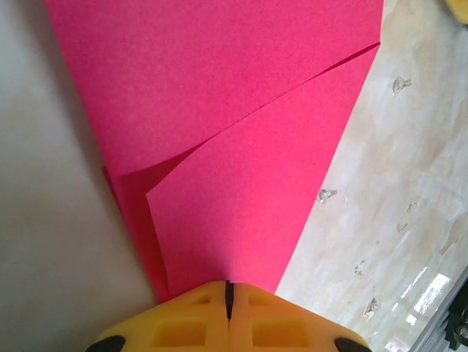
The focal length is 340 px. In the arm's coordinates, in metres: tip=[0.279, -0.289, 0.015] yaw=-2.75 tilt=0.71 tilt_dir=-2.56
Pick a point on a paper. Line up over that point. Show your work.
Paper: pixel (185, 59)
Going straight down, the gripper lands at: (227, 299)
Error right in the picture ≈ -0.013 m
Error up in the picture ≈ 0.063 m
Picture right, in the arm's axes = (cos(yaw), sin(yaw)) = (cos(-2.75), sin(-2.75)) = (-0.924, -0.382)
Picture up, in the arm's axes = (-sin(yaw), cos(yaw)) = (0.382, -0.924)
Move = error right × picture right + error up × picture up = -0.013 × (-0.924, -0.382) + 0.063 × (0.382, -0.924) = (0.036, -0.053) m
New position = tip + move = (0.279, -0.289) + (0.036, -0.053) = (0.315, -0.342) m
Distance to move = √(0.036² + (-0.053)²) = 0.064 m
Already lined up (within 0.02 m)? 0.064 ≥ 0.02, so no
